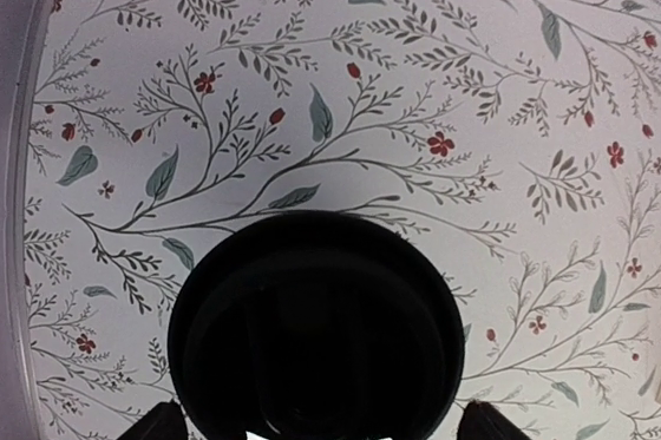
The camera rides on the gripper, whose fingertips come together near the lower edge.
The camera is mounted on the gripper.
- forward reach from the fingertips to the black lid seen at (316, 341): 15 millimeters
